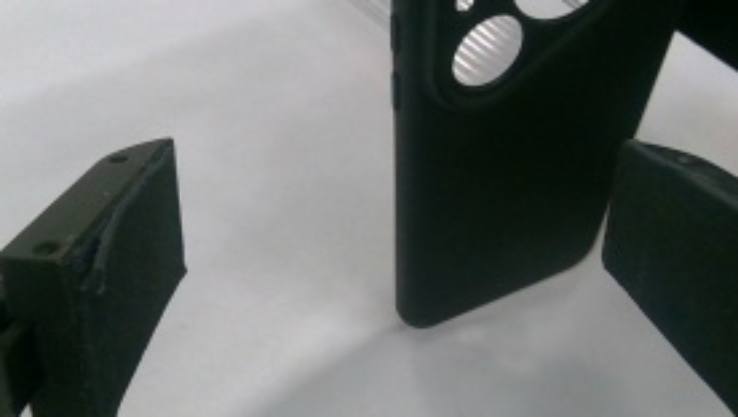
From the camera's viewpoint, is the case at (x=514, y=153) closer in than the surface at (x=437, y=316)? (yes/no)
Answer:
Yes
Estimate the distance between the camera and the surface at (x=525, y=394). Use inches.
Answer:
Approximately 8.7 in
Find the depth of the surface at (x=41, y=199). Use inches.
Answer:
Approximately 7.6 in
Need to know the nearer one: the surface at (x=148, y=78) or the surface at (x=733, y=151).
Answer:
The surface at (x=148, y=78)
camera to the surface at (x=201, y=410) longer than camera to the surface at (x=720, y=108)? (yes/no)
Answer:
No
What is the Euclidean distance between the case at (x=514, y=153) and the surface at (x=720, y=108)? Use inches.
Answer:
Approximately 11.7 in
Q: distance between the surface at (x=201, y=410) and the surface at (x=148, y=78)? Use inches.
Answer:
Approximately 5.5 in
